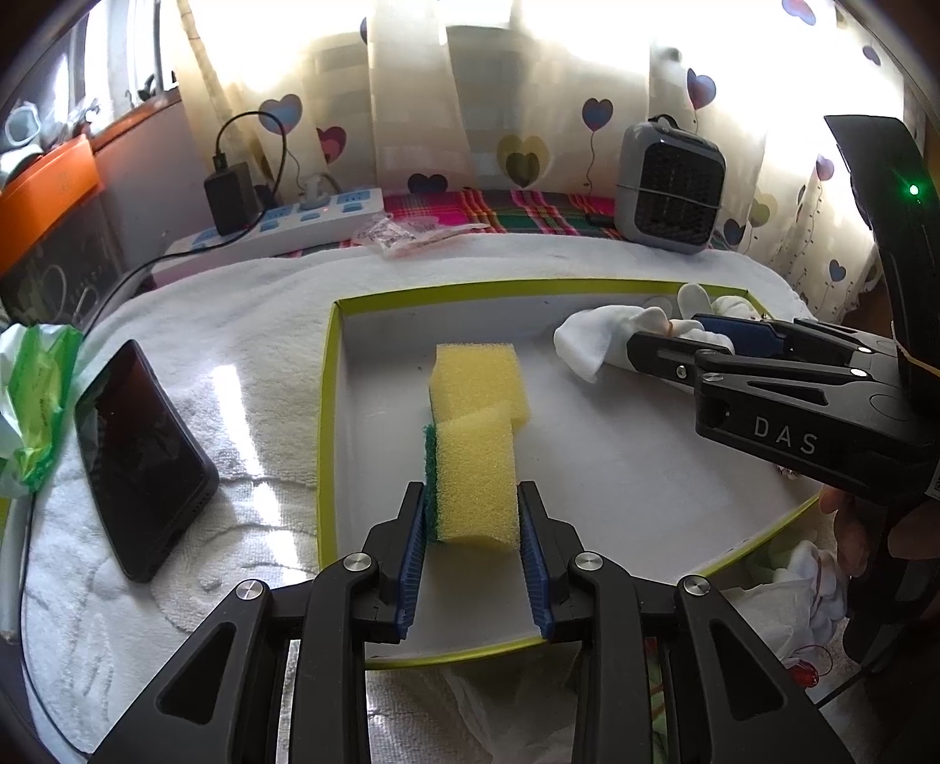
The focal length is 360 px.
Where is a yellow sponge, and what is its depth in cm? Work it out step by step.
Location: (471, 378)
Edges: (429, 386), (523, 386)
Size in pixels = 523 - 429 = 94 px
Actual size: about 3.5 cm
Depth = focal length * actual size / size in pixels = 360 * 3.5 / 94 = 13.4 cm
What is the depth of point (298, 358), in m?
0.177
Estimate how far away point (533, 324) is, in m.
0.186
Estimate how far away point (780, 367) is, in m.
0.085
